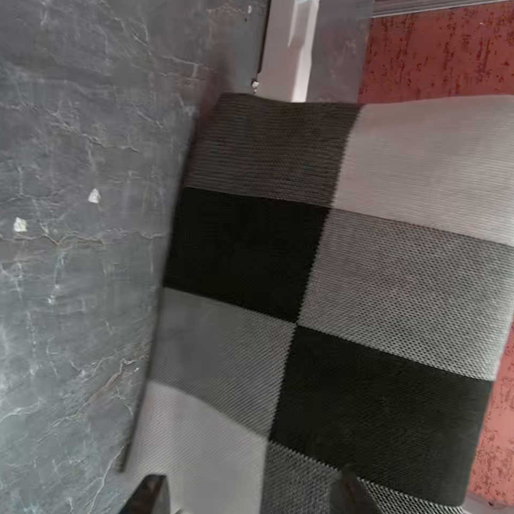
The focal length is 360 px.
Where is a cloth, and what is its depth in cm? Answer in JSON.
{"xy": [358, 221], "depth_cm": 22.6}
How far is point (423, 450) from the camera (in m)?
0.205
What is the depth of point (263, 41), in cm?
36.6
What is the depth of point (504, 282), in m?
0.197
